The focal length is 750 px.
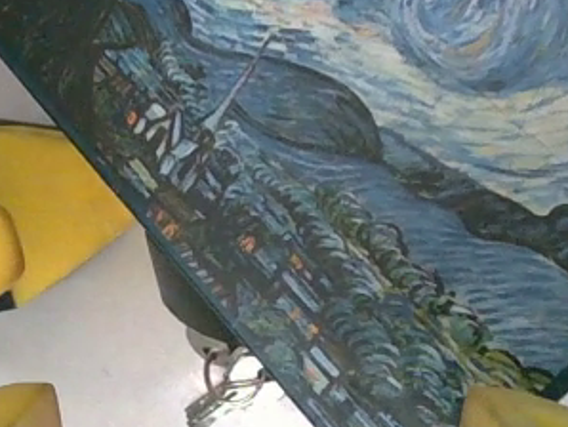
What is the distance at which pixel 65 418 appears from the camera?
255 mm

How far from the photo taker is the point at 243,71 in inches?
5.43

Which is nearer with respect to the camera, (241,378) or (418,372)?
(418,372)

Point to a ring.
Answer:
(223,391)

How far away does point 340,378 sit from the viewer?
0.433 ft

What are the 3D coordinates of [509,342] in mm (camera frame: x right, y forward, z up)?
(35, 118, -20)

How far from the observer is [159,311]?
237 mm

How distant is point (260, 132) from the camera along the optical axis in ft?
0.448

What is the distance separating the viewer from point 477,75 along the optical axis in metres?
0.119

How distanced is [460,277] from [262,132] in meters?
0.043

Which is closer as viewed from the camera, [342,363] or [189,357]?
[342,363]

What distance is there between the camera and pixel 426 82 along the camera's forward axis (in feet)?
0.402

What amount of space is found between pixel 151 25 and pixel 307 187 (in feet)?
0.155

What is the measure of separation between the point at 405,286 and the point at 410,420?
22 millimetres

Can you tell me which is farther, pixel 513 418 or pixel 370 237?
pixel 370 237

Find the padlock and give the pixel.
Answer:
(180,275)

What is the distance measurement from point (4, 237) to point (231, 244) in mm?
43

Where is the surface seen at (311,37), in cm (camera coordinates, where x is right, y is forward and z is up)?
(0.5, 13.1, 3.1)

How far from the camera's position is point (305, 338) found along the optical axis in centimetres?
13.4
